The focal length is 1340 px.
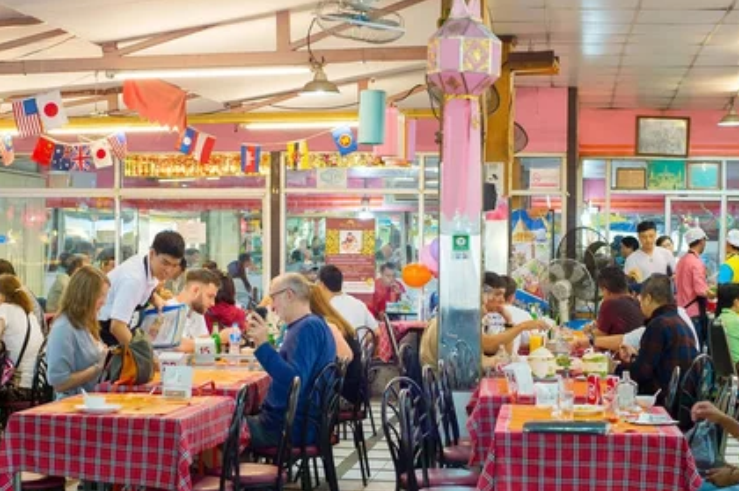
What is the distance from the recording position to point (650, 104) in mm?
17092

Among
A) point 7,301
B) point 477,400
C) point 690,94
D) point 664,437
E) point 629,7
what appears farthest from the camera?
point 690,94

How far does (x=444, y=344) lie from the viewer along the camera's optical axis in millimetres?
8755

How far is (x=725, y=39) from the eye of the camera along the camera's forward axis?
1259 cm

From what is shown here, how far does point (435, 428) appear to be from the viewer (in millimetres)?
6541

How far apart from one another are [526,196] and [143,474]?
11.5 meters

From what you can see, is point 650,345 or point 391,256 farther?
point 391,256

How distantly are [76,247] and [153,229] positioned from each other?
1.13 m

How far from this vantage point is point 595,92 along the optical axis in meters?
16.1

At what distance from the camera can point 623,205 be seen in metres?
17.8

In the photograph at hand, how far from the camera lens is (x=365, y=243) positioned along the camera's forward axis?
53.7ft

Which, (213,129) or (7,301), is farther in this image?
(213,129)

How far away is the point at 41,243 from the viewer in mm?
17520

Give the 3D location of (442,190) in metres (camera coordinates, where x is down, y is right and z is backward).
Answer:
(-0.35, 0.47, -8.71)

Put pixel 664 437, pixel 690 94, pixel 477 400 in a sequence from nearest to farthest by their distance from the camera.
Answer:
pixel 664 437, pixel 477 400, pixel 690 94

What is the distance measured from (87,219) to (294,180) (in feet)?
9.27

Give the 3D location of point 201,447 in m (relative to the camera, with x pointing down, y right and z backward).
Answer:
(0.89, -0.74, -5.86)

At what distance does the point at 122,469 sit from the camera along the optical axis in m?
5.55

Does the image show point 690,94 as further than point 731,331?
Yes

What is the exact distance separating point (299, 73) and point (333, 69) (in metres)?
0.85

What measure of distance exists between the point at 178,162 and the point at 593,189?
5454 millimetres

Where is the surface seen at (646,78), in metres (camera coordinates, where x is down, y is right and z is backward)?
(-1.85, 3.07, -14.94)

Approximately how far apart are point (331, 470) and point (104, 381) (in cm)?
132
